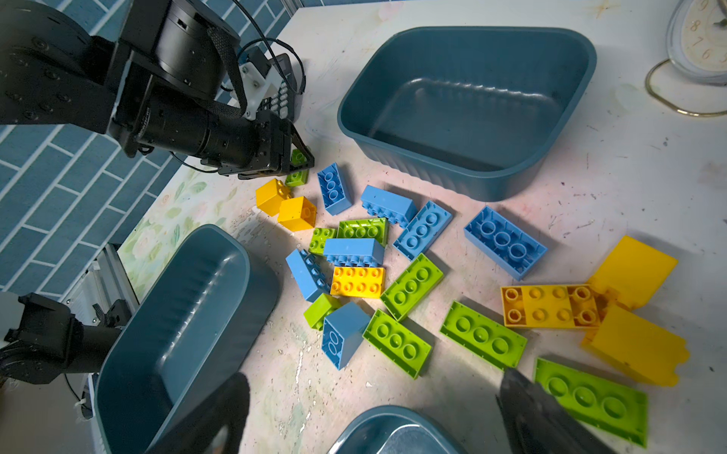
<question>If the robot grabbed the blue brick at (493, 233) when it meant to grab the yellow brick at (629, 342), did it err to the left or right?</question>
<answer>Left.</answer>
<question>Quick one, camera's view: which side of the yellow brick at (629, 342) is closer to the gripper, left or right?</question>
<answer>Left.</answer>
